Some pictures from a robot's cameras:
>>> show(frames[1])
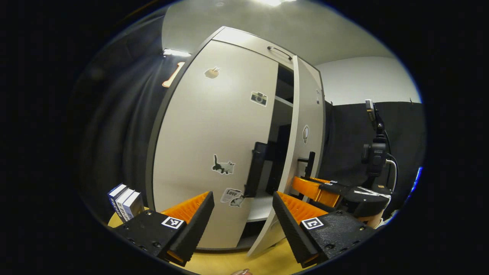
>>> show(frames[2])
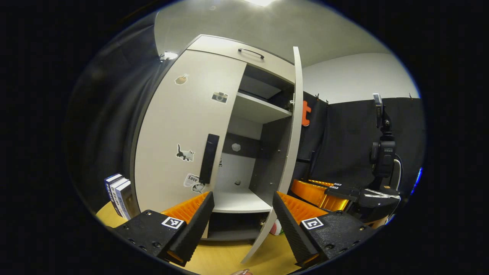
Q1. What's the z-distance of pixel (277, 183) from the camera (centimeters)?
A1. Around 42.5 centimeters.

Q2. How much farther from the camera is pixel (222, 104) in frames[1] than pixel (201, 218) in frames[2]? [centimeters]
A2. 17.4 centimeters.

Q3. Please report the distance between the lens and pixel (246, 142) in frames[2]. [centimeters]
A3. Around 69.1 centimeters.

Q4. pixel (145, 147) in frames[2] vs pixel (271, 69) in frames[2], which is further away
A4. Pixel (271, 69) in frames[2].

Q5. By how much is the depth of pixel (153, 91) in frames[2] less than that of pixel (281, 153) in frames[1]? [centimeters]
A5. 36.3 centimeters.

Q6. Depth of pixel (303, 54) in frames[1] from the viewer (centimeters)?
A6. Around 136.3 centimeters.

